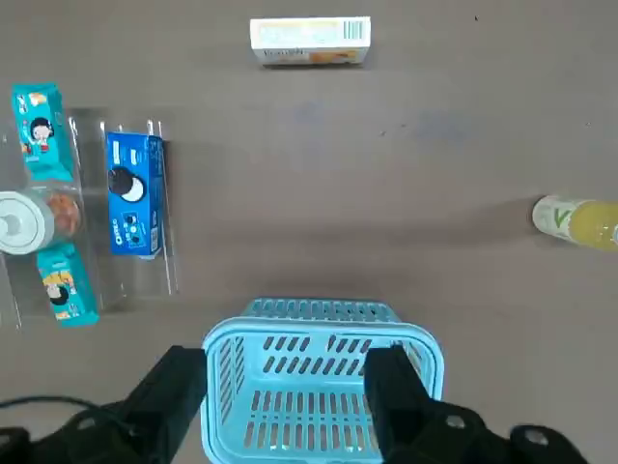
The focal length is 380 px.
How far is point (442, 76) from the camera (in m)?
0.580
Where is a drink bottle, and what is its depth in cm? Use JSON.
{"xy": [579, 219], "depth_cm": 50.8}
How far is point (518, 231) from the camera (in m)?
0.628
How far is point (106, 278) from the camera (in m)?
0.646
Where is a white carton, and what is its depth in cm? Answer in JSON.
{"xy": [310, 42], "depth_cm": 48.6}
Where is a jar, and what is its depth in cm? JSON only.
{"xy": [59, 214], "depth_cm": 48.3}
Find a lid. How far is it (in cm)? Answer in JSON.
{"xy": [18, 223], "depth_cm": 45.1}
